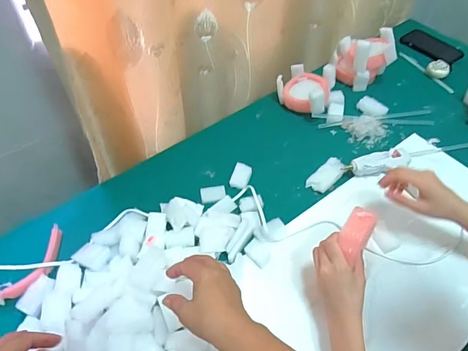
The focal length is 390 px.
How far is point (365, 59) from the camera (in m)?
0.848
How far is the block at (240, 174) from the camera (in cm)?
72.3
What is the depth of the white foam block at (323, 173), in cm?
72.9
